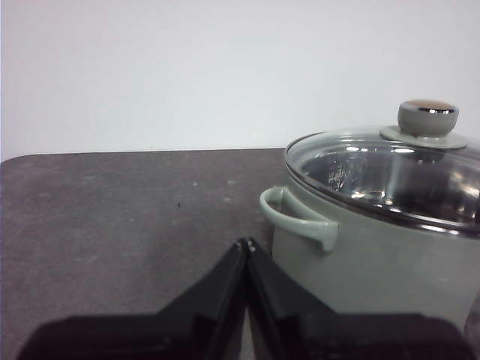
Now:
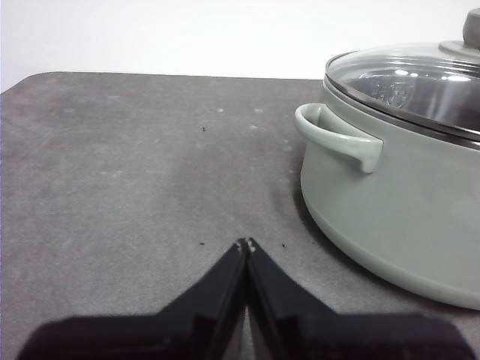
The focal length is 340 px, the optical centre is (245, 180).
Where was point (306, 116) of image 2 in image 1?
[269, 200]
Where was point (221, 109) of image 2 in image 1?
[195, 183]
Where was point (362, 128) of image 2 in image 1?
[320, 211]
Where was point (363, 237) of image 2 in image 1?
hidden
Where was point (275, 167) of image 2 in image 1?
hidden
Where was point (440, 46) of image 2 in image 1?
[381, 133]
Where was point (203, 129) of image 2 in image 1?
[178, 205]
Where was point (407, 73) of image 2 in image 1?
[358, 149]
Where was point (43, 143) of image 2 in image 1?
[17, 231]
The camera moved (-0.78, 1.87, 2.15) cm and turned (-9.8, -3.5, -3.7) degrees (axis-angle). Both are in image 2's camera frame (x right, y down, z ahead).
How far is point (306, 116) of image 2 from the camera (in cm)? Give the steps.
Match in image 1: (269, 200)
Lens distortion: small
Without the rotation = (269, 200) rotated by (9.8, 3.5, 3.7) degrees = (291, 144)
Shift in y = 144 - 116 = 28 px
Pixels from centre = 144 - 180 = -36 px
Depth = (focal length × move down - pixels from centre × move ahead) / shift = (340 × 1.87 - (-36) × 2.15) / 28 = (635.8 - (-77.4)) / 28 = 713.2 / 28 = 25.5 cm
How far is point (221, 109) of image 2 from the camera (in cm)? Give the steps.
Match in image 1: (195, 183)
Lens distortion: small
Without the rotation = (195, 183) rotated by (9.8, 3.5, 3.7) degrees = (217, 122)
Shift in y = 122 - 109 = 13 px
Pixels from centre = 122 - 180 = -58 px
Depth = (focal length × move down - pixels from centre × move ahead) / shift = (340 × 1.87 - (-58) × 2.15) / 13 = (635.8 - (-124.7)) / 13 = 760.5 / 13 = 58.5 cm
